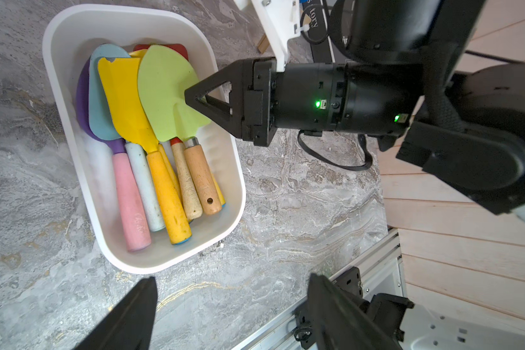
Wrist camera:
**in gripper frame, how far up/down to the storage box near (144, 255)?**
down 92 millimeters

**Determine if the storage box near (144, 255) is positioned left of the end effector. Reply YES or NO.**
YES

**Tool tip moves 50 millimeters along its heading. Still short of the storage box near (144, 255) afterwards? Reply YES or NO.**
YES

